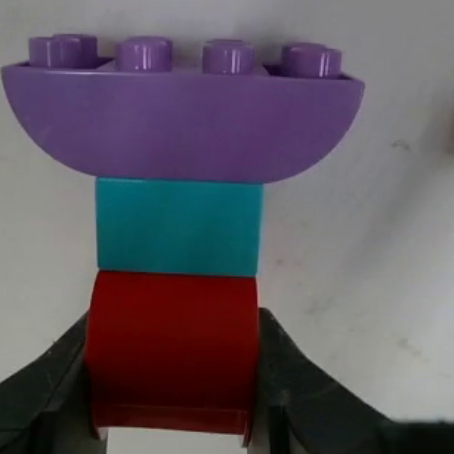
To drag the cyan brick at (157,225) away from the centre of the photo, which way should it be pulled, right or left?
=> Left
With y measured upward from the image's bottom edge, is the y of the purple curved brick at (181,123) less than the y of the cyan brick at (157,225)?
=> No
